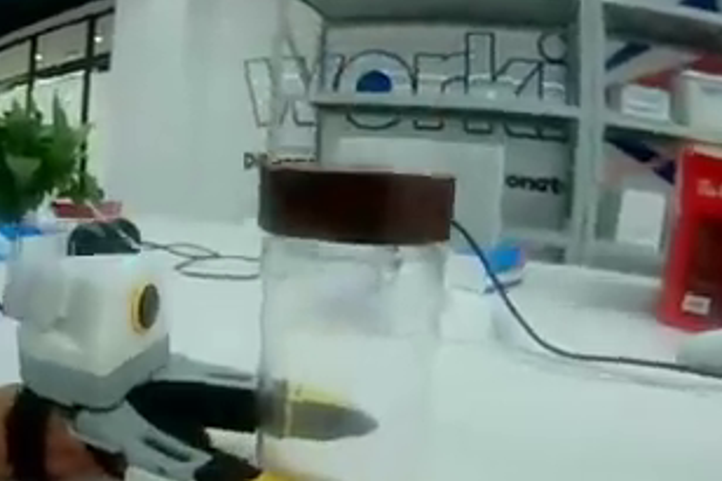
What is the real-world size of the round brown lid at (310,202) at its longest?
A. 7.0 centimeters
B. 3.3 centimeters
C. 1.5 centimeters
A. 7.0 centimeters
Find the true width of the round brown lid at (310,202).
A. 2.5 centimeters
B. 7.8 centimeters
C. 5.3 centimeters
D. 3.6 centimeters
A. 2.5 centimeters
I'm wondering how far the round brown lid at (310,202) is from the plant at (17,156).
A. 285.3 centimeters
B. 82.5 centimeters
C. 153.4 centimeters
B. 82.5 centimeters
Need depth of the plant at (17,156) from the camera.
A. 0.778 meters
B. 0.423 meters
A. 0.778 meters
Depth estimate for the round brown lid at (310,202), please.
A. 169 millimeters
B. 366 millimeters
A. 169 millimeters
